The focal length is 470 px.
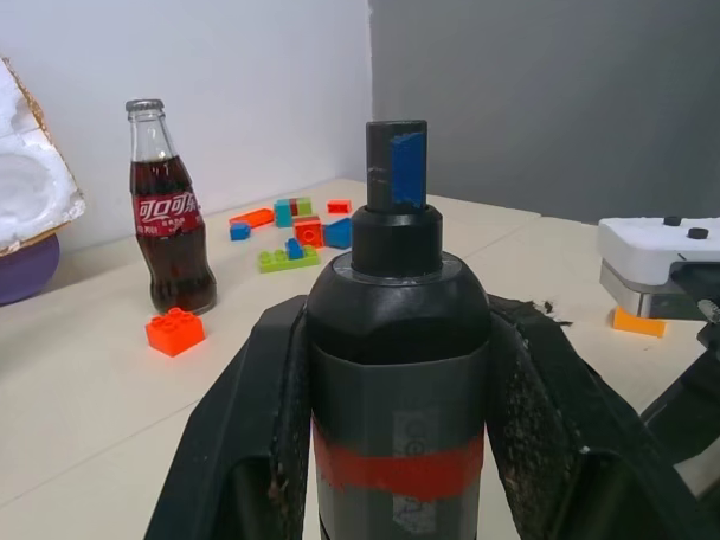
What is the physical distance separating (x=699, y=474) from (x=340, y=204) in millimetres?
549

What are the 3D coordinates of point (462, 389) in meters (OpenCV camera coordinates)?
(0.017, 0.020, 0.079)

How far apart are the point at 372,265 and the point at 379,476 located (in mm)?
37

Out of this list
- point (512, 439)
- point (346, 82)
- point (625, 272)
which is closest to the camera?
point (512, 439)

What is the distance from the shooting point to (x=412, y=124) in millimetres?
75

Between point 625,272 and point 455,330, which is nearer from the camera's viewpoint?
point 455,330

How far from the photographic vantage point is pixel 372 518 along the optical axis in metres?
0.084

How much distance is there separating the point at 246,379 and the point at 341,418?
0.021m

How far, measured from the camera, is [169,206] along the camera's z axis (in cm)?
38.2

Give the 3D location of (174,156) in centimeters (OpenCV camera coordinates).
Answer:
(-15.7, -9.6, 39.0)

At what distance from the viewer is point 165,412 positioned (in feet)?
0.978

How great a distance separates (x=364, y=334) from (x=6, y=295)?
528 mm

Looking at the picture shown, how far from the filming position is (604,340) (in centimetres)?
33.9

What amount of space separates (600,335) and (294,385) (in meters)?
0.336

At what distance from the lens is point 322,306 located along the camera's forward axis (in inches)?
3.21

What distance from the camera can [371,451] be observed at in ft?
0.264

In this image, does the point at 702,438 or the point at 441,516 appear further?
the point at 702,438

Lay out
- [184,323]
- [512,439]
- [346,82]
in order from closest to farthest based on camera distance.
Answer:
[512,439] < [184,323] < [346,82]

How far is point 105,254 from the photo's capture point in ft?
1.925

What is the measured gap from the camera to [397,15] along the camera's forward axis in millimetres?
814

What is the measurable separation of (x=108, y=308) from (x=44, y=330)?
56 millimetres

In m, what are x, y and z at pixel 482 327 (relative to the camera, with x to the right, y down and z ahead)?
(0.021, 0.010, 0.080)

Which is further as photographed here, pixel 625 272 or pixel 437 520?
pixel 625 272
